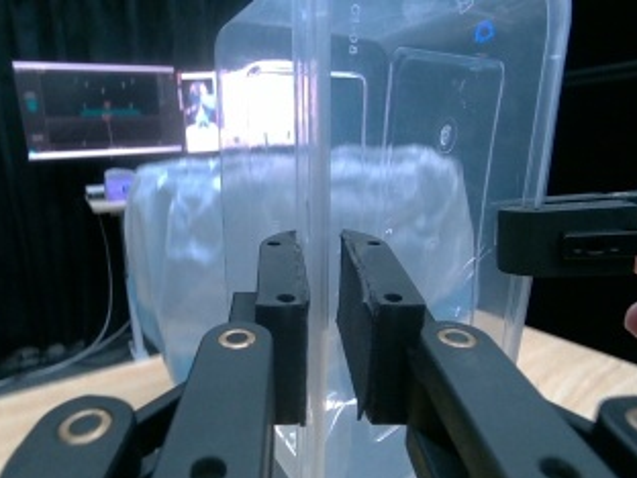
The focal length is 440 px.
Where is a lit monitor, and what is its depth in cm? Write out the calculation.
Location: (103, 109)
Opposite edges: (22, 111), (183, 101)
Size in pixels = sqrt((183 - 22)^2 + (111 - 101)^2) = 161 px
True size: about 61.4 cm
Depth = focal length * true size / size in pixels = 440 * 61.4 / 161 = 167.8 cm
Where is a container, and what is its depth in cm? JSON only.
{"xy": [413, 154], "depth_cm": 18.5}
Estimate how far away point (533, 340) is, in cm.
61.6
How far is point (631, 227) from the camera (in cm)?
14.1
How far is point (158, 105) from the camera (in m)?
1.858
